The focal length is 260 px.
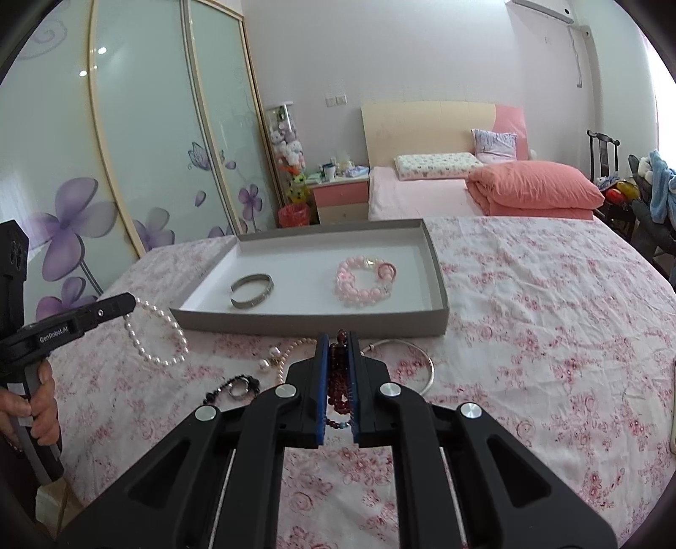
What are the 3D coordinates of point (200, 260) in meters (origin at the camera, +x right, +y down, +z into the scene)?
(-0.279, -0.027, 0.476)

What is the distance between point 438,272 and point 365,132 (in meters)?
2.046

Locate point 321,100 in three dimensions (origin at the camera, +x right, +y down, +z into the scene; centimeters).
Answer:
(-14.1, -149.3, 187.6)

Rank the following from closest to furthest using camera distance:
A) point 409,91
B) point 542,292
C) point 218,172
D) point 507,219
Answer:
point 542,292 → point 507,219 → point 218,172 → point 409,91

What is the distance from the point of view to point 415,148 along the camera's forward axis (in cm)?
193.4

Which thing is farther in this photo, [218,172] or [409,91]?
[409,91]

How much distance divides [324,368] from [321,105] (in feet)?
7.701

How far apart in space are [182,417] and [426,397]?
224 millimetres

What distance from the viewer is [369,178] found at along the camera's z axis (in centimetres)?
189.1

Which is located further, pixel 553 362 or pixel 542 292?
pixel 542 292

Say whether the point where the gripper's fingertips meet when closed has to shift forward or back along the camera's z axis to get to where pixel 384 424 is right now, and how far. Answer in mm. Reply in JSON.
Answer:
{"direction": "back", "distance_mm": 66}

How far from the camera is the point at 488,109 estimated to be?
161.0 centimetres

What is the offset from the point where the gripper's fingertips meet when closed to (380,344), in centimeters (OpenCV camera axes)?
(4.0, 3.0, 10.9)

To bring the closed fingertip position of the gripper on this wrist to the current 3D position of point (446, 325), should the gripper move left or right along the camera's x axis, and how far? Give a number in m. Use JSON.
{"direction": "right", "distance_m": 0.099}

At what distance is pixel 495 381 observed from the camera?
176 millimetres

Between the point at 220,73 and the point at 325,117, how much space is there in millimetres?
984

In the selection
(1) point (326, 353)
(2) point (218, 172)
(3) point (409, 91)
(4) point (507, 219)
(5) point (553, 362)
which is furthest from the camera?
(3) point (409, 91)

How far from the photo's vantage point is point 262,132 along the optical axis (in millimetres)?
2013

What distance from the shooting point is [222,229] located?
1.563 metres

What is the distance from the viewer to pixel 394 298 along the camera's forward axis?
288 millimetres

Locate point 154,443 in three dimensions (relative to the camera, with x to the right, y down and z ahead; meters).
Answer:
(-0.175, 0.161, 0.161)

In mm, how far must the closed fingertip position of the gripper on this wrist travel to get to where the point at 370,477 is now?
104

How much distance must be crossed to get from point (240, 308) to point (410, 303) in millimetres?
210

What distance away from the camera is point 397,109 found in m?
1.787

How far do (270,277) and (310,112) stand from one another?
2.138 meters

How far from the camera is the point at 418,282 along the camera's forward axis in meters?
0.304

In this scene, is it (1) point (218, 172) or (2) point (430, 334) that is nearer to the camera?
(2) point (430, 334)
